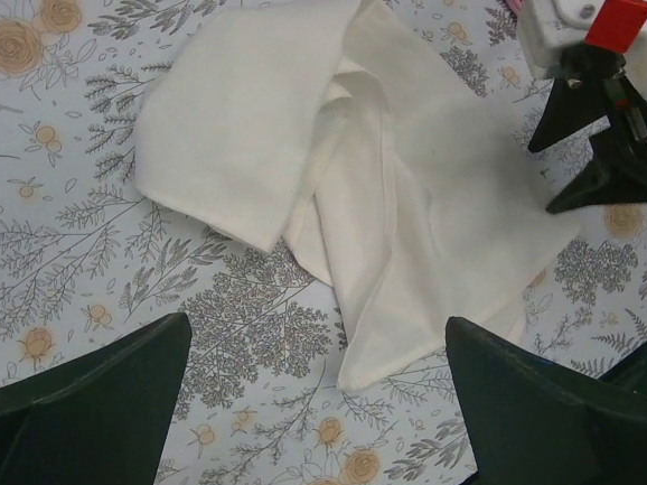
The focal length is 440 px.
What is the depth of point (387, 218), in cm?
35.0
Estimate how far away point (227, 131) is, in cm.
28.3
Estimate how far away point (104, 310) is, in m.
0.314
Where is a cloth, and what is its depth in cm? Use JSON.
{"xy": [308, 123], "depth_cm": 29.0}
